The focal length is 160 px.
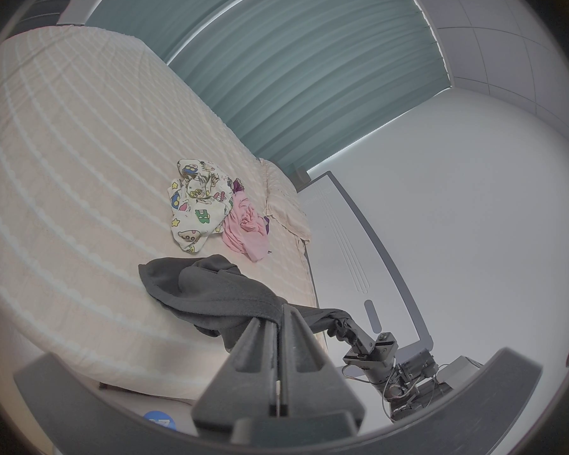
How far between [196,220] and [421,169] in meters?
1.315

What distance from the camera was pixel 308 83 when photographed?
118.2 cm

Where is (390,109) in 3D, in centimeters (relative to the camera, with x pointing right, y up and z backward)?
(116.0, 124.9, -133.8)

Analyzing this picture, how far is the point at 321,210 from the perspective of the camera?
4.019 feet

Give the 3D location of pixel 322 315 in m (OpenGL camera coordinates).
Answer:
(0.068, -0.155, -0.265)

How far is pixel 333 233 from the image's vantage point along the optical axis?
1.036 m

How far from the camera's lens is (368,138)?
1471 mm

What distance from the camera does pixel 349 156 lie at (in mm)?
1487

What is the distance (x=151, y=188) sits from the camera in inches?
13.61

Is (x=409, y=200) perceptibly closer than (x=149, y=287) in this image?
No

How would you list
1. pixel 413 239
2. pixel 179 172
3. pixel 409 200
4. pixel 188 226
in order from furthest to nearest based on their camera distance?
pixel 409 200
pixel 413 239
pixel 179 172
pixel 188 226

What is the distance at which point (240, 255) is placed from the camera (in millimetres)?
549

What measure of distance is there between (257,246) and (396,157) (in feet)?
4.149

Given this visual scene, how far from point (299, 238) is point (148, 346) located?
978 millimetres

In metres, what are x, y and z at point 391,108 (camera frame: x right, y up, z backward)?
(1.161, 1.264, -1.327)

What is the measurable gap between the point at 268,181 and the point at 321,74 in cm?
116.1

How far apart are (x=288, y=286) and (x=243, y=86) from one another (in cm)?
164.1

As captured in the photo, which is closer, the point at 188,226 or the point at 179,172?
the point at 188,226

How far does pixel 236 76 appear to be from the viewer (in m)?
1.085

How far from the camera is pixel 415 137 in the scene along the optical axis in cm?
106.7

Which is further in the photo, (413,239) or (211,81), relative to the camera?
(211,81)

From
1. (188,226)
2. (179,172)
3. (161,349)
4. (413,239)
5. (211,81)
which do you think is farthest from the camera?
(211,81)

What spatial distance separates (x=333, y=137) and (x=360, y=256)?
4.405 ft
